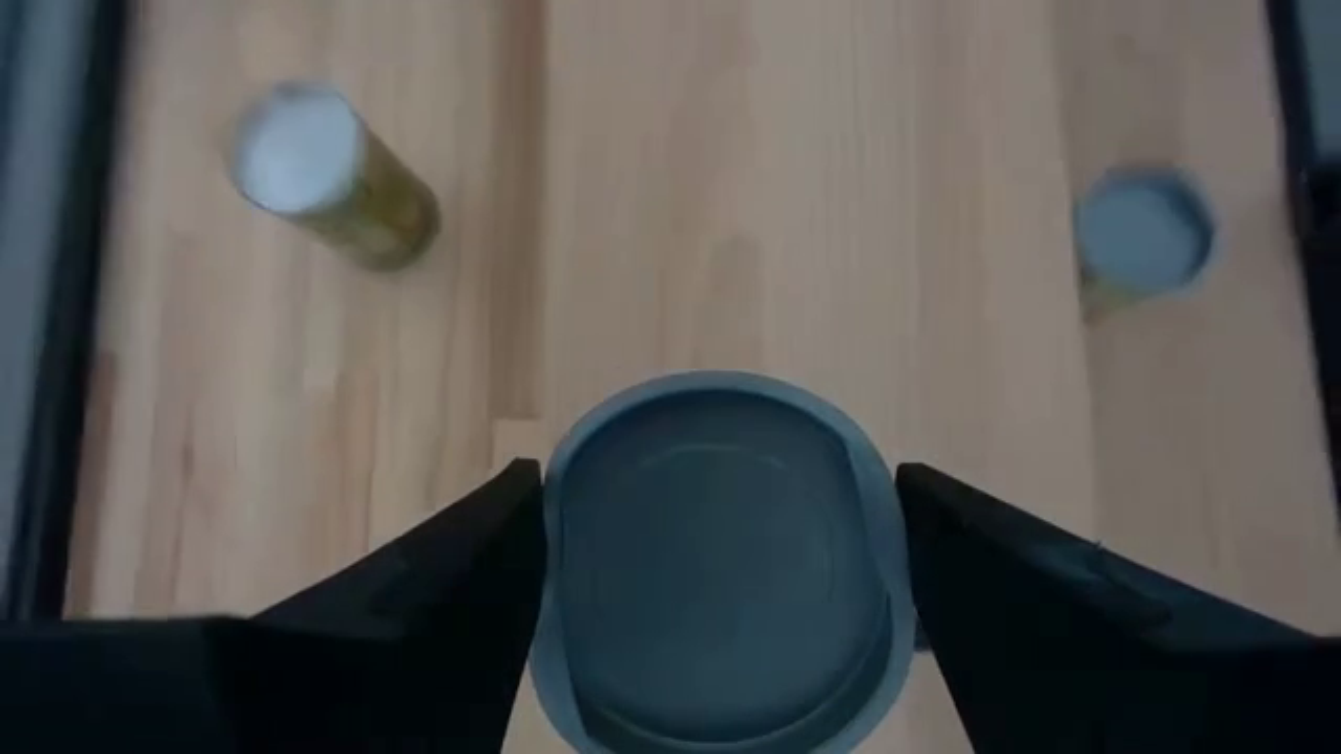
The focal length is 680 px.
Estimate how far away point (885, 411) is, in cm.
24.9
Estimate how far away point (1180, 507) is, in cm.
37.8
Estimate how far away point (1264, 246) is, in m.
0.397
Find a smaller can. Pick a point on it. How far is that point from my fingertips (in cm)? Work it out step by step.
Where the fingertips would meet: at (738, 501), depth ≈ 11.0 cm
Smaller can: at (315, 168), depth ≈ 32.4 cm
Ahead = object depth - fingertip depth = 32.4 - 11.0 = 21.4 cm
Right of the fingertips ≈ -18.3 cm
Down from the fingertips ≈ -12.2 cm
Straight-line distance = √(ahead² + right² + down²) = √(21.4² + (-18.3)² + (-12.2)²) = 30.7 cm
